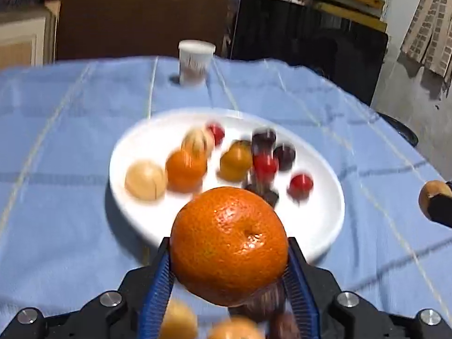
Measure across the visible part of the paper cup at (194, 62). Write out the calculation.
Real span: about 6.0 cm
Edge pixels: (179, 62), (210, 62)
Span in the image = 210 - 179 = 31 px
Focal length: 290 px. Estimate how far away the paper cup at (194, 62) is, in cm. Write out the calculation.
Distance from the camera = focal length * real span / span in the image = 290 * 6.0 / 31 = 56.1 cm
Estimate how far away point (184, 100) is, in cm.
51.3
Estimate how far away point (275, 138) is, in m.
0.387
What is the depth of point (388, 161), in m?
0.463
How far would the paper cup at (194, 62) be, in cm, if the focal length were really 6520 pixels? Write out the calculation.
Distance from the camera = focal length * real span / span in the image = 6520 * 6.0 / 31 = 1261.9 cm
